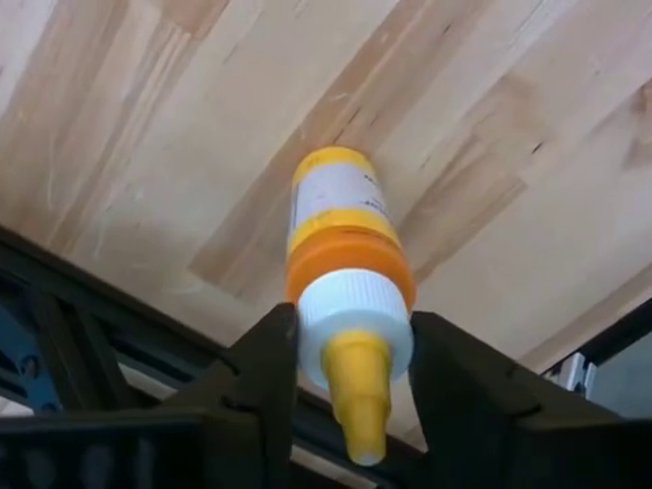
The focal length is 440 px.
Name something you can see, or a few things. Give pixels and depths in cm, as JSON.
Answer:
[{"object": "yellow food coloring bottle", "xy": [338, 216], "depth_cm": 11.8}]

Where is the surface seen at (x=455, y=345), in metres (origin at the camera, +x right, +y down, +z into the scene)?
(0.025, 0.019, 0.084)

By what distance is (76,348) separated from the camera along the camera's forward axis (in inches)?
6.54

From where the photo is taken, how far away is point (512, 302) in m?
0.214

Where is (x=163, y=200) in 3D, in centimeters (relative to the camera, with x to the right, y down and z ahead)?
(-6.7, -1.8, 17.9)

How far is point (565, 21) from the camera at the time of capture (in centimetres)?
15.2

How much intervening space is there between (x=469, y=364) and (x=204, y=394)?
4.5cm

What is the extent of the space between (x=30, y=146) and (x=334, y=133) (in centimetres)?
11.6

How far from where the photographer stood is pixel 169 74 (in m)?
0.154

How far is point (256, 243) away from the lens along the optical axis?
19.1 cm

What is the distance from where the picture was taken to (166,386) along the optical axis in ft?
0.676

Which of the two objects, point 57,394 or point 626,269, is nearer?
point 57,394

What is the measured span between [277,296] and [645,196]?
0.166 m

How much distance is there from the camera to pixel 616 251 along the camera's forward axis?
202 mm

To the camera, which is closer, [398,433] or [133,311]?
[133,311]

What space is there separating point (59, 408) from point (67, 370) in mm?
14

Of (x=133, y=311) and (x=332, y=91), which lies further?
(x=133, y=311)

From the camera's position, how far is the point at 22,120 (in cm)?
15.9
